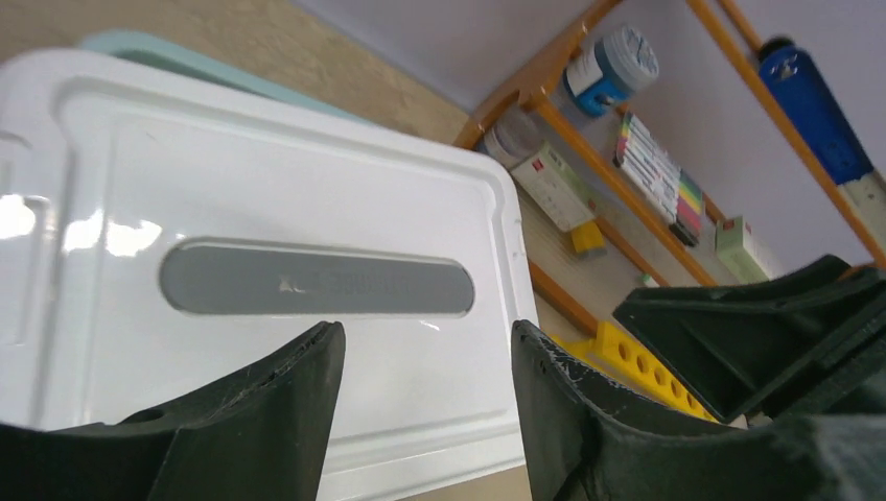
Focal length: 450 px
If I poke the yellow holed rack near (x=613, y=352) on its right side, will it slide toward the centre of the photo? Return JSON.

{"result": "yes"}

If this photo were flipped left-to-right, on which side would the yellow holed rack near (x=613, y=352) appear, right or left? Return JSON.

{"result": "left"}

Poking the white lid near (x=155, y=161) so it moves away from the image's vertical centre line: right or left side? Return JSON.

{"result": "right"}

